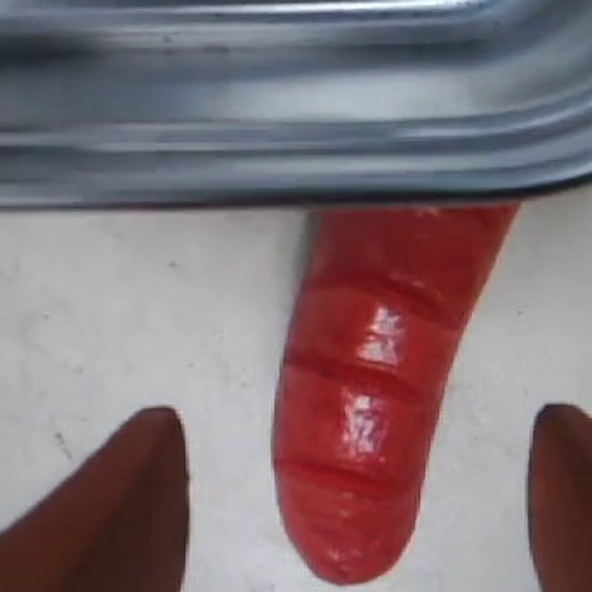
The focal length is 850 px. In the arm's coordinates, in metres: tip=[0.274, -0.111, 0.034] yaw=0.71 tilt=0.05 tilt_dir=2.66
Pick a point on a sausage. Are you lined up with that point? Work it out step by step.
Sausage: at (394, 276)
Spot straight below the gripper: (360, 429)
Gap right in the image ≈ 0.004 m
Gap up in the image ≈ 0.025 m
Image right, in the arm's axes = (cos(yaw), sin(yaw)) = (cos(0.71), sin(0.71)) = (0.758, 0.652)
Image up, in the arm's axes = (-sin(yaw), cos(yaw)) = (-0.652, 0.758)
Move = gap right · image right + gap up · image up = 0.004 · (0.758, 0.652) + 0.025 · (-0.652, 0.758) = (-0.013, 0.022) m
New position = tip + move = (0.274, -0.111) + (-0.013, 0.022) = (0.261, -0.089) m
Distance to move = √((-0.013)² + 0.022²) = 0.026 m
Lined up (within 0.02 m)? 0.026 ≥ 0.02, so no
